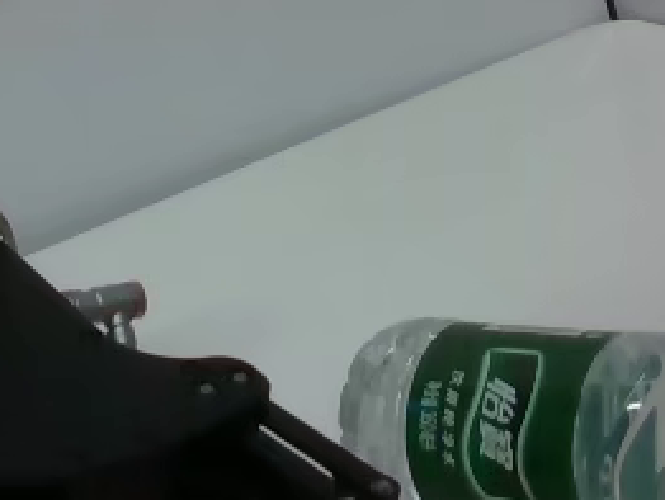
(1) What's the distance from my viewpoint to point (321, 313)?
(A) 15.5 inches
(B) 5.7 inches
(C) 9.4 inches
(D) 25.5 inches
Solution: D
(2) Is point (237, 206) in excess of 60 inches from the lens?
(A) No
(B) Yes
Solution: A
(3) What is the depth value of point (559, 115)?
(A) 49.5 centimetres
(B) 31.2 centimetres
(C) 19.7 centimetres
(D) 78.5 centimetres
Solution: D
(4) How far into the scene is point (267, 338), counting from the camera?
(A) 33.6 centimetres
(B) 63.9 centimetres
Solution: B
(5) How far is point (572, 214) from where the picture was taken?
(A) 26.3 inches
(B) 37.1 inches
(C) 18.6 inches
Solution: A
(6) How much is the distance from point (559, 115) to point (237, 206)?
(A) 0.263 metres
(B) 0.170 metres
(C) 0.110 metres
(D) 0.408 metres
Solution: B
